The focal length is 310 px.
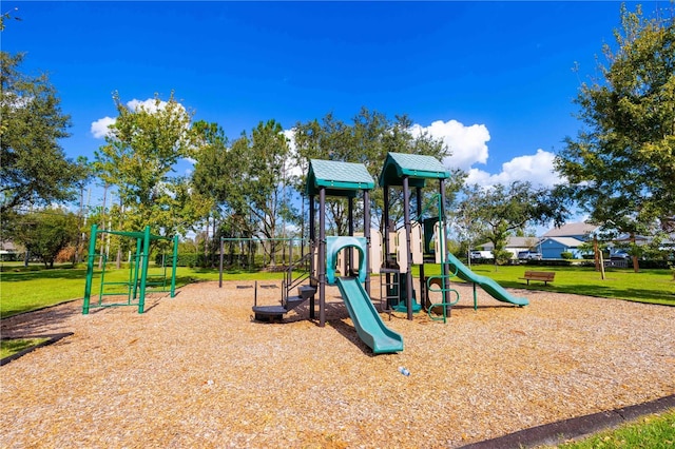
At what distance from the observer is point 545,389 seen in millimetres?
3896

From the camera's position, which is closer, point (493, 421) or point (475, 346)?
point (493, 421)

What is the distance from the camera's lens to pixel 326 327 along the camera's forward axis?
746 cm

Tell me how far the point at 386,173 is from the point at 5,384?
891 cm

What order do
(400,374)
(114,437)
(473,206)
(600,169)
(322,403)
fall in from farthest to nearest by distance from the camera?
(473,206), (600,169), (400,374), (322,403), (114,437)

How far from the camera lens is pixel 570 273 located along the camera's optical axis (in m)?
24.1

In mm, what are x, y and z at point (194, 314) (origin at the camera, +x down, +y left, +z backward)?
(2557, 4053, -8844)

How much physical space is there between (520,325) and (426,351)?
3383 millimetres

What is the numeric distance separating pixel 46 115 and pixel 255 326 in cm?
2379

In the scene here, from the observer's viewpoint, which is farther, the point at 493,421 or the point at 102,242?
the point at 102,242

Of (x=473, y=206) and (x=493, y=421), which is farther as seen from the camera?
(x=473, y=206)

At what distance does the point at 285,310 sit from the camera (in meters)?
7.56

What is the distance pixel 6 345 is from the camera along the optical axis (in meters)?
5.67

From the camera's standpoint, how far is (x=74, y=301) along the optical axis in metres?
10.9

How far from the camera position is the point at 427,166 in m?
8.63

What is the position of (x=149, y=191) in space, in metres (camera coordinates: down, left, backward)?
(-1.54, 8.74, -14.48)

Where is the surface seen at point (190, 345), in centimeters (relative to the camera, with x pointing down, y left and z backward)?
(230, 280, -593)

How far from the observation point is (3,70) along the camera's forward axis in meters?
18.4

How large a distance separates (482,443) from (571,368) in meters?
2.93

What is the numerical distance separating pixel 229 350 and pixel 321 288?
2.54 meters

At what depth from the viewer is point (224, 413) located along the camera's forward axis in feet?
10.9

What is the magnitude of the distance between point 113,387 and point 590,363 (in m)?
6.82

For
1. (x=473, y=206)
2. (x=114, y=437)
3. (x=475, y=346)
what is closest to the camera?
(x=114, y=437)
